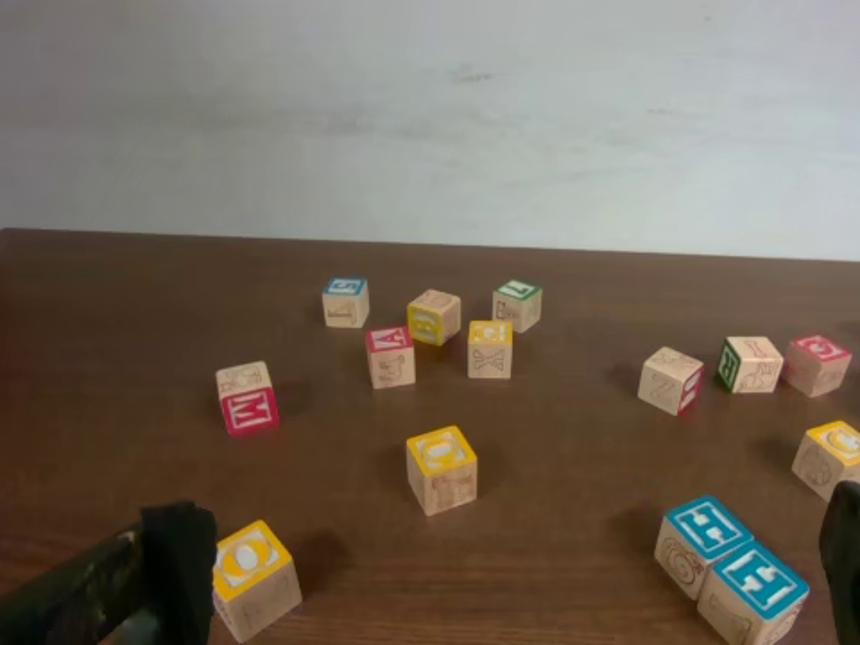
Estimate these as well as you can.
Input: How far does the TCP still need to travel forward to reach the level of the yellow block located at <251, 552> in meters? Answer in JSON.
Output: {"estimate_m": 0.11}
Input: Q: in the end effector's frame, how should the end effector translate to align with the yellow block located at <251, 552> in meters? Answer in JSON. Use signs: + is right and down.
Output: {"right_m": -0.11, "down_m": 0.13}
